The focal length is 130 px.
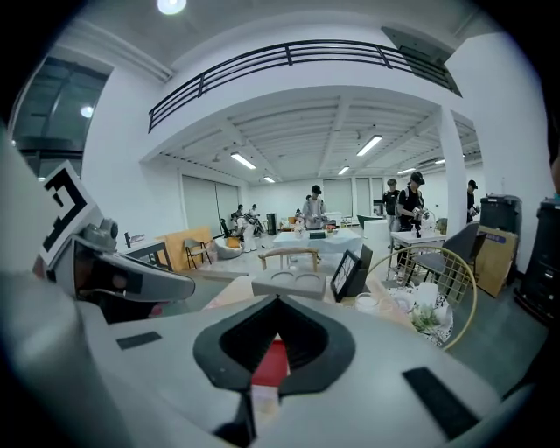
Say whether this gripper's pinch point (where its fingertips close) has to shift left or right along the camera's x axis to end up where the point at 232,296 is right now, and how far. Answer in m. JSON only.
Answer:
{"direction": "left", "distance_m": 0.174}

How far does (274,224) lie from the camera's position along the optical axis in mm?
5323

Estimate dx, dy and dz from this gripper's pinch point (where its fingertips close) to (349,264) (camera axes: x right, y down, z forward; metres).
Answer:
(0.223, 0.061, 0.274)

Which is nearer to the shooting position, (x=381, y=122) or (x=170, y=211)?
(x=381, y=122)

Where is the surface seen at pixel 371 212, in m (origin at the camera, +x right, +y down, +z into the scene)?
(3.720, -0.664, 4.778)

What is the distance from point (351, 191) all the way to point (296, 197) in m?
2.23

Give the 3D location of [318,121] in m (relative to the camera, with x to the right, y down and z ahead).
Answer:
(0.722, -2.027, 2.041)

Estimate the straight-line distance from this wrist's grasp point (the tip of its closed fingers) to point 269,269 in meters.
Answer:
0.41

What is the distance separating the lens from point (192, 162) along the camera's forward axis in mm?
3004

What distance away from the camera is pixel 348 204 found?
4.87m

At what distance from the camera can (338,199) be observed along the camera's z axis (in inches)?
193.38

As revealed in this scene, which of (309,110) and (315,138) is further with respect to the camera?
(315,138)

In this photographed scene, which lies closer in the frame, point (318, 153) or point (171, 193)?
point (171, 193)

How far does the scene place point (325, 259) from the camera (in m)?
2.77

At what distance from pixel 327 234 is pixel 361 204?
398.6 cm

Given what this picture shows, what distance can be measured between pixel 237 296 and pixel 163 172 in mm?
3462

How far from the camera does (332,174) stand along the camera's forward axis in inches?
188.42

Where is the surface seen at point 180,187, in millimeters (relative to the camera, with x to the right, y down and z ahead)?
(-2503, -1020, 2767)

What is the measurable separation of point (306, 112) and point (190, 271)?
3.79 meters

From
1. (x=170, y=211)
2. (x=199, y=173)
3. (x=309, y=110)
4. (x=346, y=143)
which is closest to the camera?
(x=309, y=110)

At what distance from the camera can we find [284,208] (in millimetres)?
5225

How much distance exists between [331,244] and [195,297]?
79.70 inches

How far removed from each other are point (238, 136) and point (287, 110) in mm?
1012

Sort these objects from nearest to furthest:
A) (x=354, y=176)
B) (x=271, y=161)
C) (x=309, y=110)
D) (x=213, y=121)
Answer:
(x=213, y=121)
(x=309, y=110)
(x=271, y=161)
(x=354, y=176)

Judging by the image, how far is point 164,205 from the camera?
239.3cm

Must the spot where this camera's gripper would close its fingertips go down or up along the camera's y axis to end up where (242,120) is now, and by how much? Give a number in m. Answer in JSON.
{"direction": "up", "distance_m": 1.896}

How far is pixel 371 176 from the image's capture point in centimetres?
456.0
